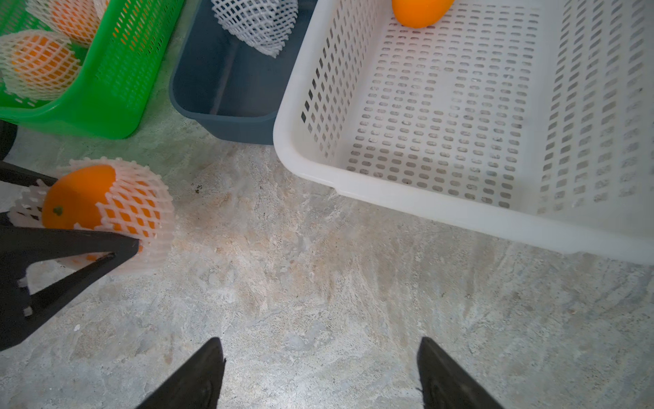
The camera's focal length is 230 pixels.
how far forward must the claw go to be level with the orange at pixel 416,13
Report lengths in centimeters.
Looks like 28 cm.
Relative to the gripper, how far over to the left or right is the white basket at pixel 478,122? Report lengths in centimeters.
Approximately 18 cm right.
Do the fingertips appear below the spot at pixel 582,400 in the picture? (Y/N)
N.
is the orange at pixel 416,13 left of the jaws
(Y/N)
N
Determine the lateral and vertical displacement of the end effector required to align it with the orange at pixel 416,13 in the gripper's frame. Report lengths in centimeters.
Go 12 cm right and 17 cm up.
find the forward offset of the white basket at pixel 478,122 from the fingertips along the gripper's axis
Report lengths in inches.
Approximately 8 in.
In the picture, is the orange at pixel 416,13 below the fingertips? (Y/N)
N.
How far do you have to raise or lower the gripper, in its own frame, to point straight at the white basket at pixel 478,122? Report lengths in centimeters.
The gripper should go 6 cm up.
